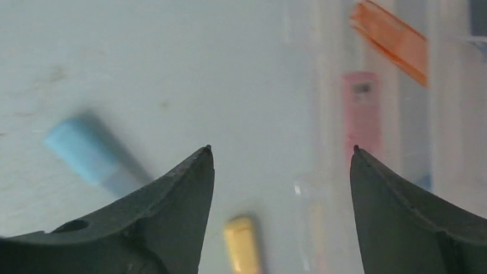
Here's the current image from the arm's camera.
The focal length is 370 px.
Which appears later when sweeping across the photo from right to left, the orange marker @ column 238, row 232 or the blue marker @ column 72, row 140?
1: the orange marker
2: the blue marker
2
Putting the blue marker @ column 72, row 140 and the orange marker @ column 238, row 232 in a lunchbox without changing their sideways order in the image, on which side does the orange marker @ column 238, row 232 end up: right or left?
1: left
2: right
2
